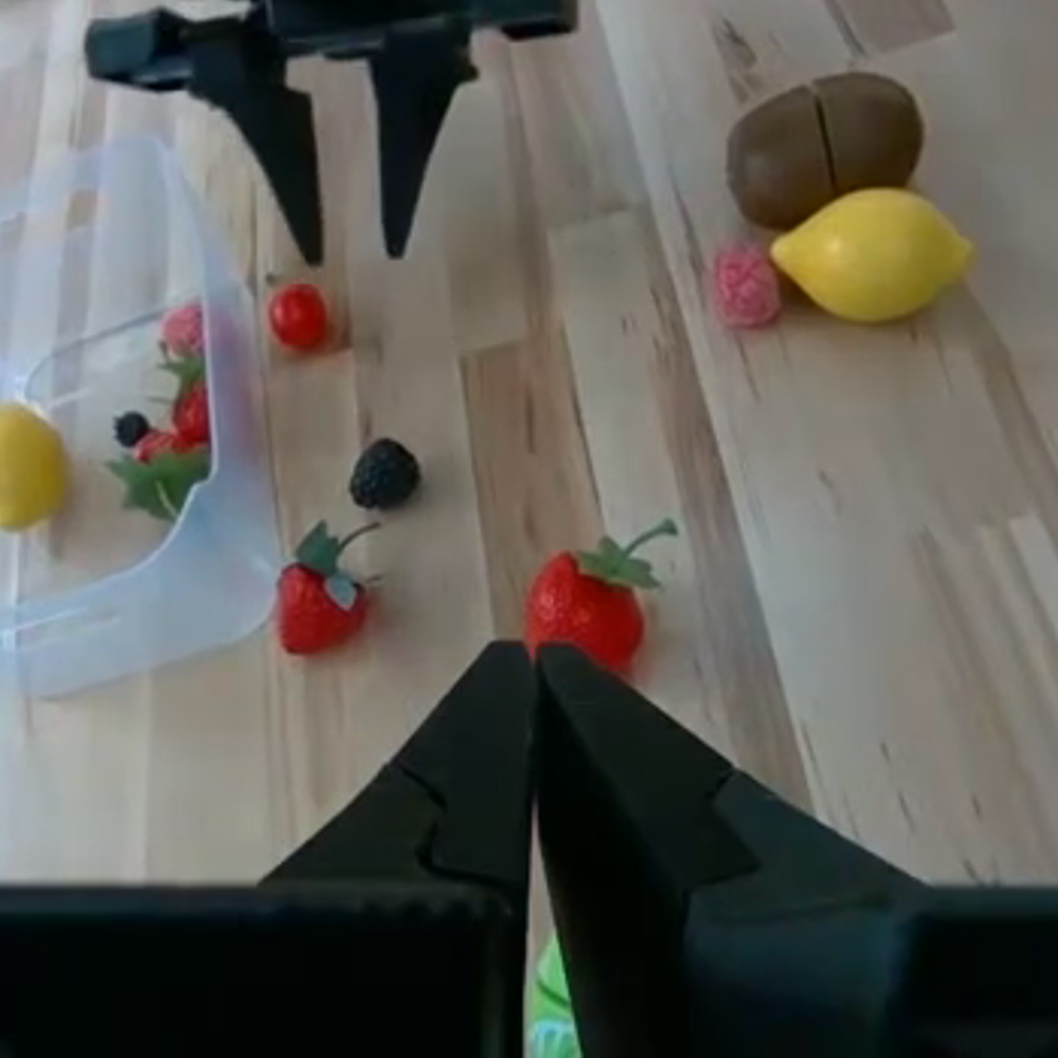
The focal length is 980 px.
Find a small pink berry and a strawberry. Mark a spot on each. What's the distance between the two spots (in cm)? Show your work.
Small pink berry: at (742, 267), depth ≈ 34.2 cm
Strawberry: at (581, 609), depth ≈ 29.4 cm
Gap in the image plane ≈ 13.1 cm
Depth gap = 34.2 − 29.4 = 4.8 cm
Straight-line distance = √(gap in the image plane² + depth gap²) = √(13.1² + 4.8²) = 14.0 cm
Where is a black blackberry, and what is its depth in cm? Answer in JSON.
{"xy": [385, 479], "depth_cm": 35.0}
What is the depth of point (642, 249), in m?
0.38
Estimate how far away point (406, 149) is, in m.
0.34
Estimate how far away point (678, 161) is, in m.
0.39
